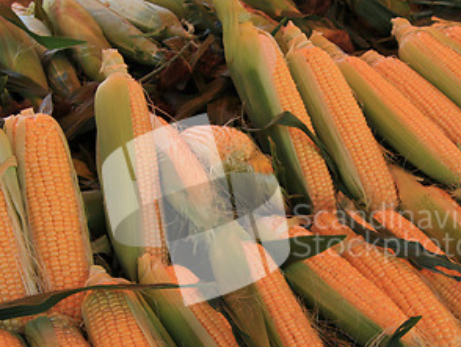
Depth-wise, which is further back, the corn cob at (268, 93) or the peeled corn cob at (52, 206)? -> The corn cob.
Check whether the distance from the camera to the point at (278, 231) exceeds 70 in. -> No.
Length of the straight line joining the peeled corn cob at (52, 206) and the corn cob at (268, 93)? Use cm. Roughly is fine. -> 23 cm.
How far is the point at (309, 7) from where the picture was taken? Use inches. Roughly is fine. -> 39 in.
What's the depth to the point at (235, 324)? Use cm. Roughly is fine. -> 65 cm.
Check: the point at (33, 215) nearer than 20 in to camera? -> No.
